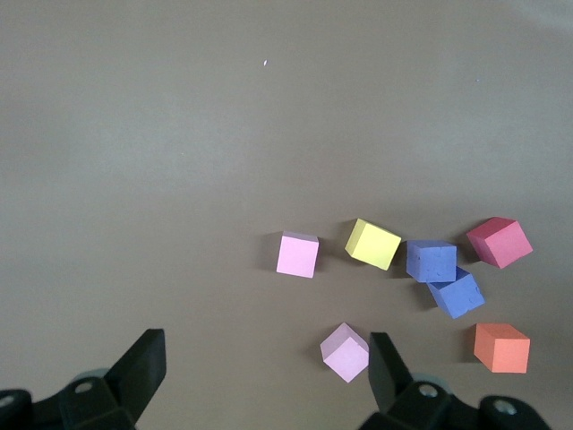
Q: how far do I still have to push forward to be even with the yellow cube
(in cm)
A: 39.8
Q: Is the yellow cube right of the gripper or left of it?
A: right
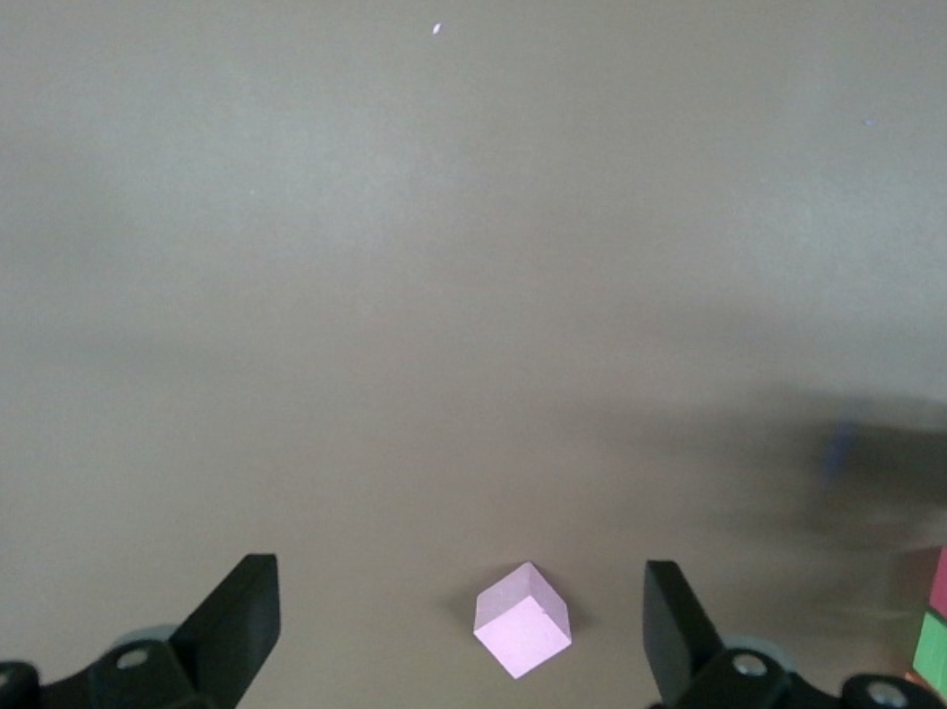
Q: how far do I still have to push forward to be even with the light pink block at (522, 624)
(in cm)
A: 35.8
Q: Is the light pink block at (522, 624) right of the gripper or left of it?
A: right
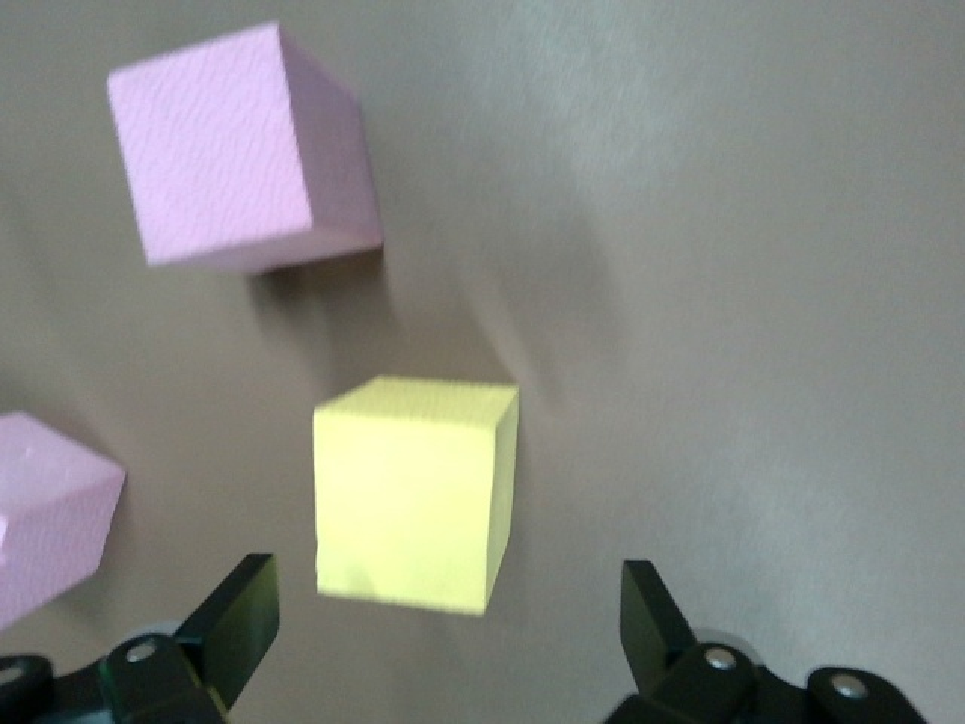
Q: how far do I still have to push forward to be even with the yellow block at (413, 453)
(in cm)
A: 2.4
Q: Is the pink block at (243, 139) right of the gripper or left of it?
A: left
